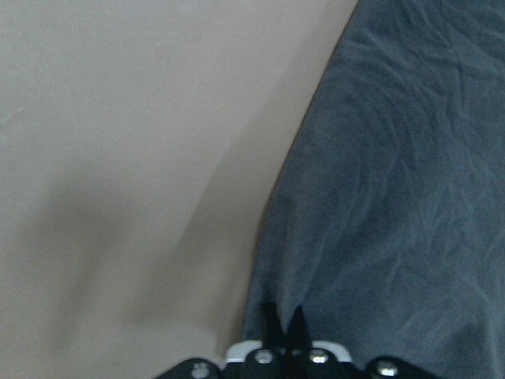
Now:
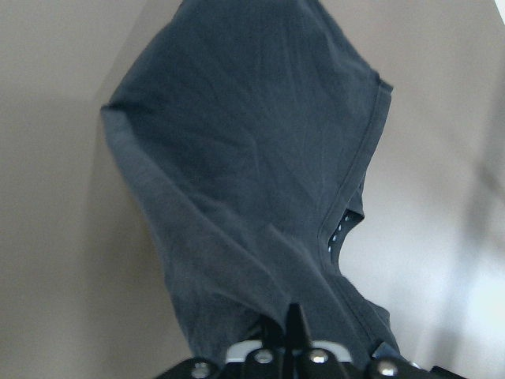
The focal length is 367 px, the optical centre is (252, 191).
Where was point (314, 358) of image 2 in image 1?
on the gripper
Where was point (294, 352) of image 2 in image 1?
on the gripper
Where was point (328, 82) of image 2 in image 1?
out of view
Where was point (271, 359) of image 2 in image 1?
on the gripper
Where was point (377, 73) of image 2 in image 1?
out of view
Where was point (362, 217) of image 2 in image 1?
out of view
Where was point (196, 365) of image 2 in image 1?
on the gripper
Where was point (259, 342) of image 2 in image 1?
on the gripper
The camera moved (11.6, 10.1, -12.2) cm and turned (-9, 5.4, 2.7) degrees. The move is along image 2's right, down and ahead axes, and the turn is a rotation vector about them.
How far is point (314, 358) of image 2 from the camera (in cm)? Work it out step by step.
In image 1: it moves with the camera, so can't triangulate
Depth ≈ 10.6 cm
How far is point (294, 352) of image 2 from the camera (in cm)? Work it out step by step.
In image 1: it moves with the camera, so can't triangulate
Depth ≈ 11.9 cm
